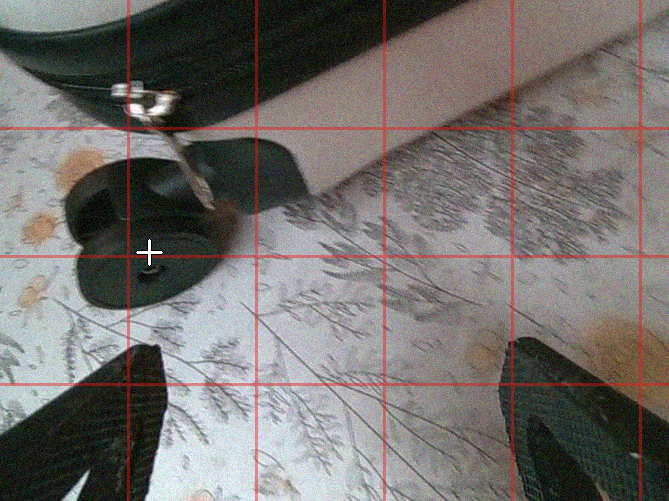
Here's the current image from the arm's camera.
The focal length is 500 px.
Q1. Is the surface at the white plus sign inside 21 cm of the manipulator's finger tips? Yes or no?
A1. yes

